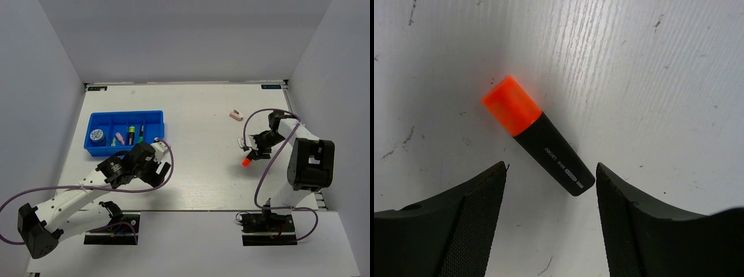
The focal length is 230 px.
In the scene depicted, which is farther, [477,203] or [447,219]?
[477,203]

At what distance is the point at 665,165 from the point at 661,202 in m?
0.122

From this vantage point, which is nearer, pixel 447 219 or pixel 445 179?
pixel 447 219

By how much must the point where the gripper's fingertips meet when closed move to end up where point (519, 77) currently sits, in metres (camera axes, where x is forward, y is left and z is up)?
(0.004, 0.021, 0.060)

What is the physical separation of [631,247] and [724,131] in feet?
0.554

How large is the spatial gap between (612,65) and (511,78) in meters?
0.070

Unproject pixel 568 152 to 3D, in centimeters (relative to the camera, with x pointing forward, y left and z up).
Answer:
(16.8, -0.7, -0.8)

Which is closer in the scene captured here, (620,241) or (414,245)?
(414,245)

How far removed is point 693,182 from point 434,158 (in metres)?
0.222

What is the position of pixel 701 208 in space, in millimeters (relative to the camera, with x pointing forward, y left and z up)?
(220, -140, -65)

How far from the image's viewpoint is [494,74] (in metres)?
0.150

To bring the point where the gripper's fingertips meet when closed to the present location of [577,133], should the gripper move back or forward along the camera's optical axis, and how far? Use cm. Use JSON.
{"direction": "forward", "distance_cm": 2.4}

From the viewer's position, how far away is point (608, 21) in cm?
14.6

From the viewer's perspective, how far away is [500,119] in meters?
0.150

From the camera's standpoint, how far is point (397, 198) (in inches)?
6.99

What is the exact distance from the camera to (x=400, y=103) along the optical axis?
0.150 m

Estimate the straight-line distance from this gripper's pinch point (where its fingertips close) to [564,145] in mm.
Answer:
24

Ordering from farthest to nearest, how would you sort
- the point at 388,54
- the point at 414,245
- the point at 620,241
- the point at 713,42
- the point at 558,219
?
the point at 558,219, the point at 713,42, the point at 388,54, the point at 620,241, the point at 414,245

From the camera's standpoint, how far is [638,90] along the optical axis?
166mm

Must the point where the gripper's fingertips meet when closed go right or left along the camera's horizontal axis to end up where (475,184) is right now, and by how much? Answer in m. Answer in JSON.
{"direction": "left", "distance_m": 0.033}

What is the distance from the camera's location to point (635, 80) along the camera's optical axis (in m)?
0.163

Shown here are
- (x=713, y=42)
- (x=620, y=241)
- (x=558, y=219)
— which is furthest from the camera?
(x=558, y=219)

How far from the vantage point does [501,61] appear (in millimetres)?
148

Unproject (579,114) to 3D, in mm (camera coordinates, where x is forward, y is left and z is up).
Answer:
(168, -15, 20)

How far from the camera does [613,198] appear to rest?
9.8 centimetres

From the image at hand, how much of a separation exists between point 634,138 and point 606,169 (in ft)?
0.218

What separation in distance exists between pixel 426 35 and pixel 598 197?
14.5 centimetres
